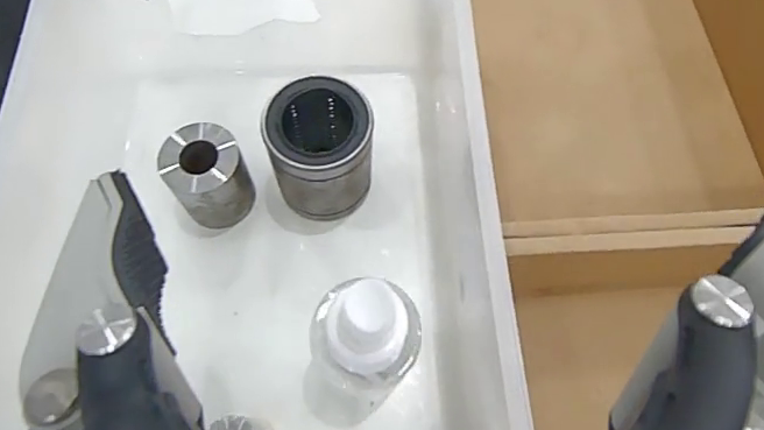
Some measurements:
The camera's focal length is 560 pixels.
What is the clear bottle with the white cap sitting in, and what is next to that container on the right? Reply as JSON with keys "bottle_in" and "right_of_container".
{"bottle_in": "white tray", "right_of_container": "brown box with compartments"}
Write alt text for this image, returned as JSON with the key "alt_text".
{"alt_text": "View past gripper fingers of a white tray with hollow metal cylinders and a white-capped bottle, beside a brown divided box"}
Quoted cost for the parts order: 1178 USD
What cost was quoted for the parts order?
The quoted cost for the parts order was 1178 USD.
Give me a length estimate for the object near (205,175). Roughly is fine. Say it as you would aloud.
six centimetres
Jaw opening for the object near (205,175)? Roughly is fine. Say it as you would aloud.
four centimetres
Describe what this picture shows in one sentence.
A robot gripper is held over a white tray holding metal cylindrical parts and a clear bottle with a white cap, with a brown compartmented box beside it.
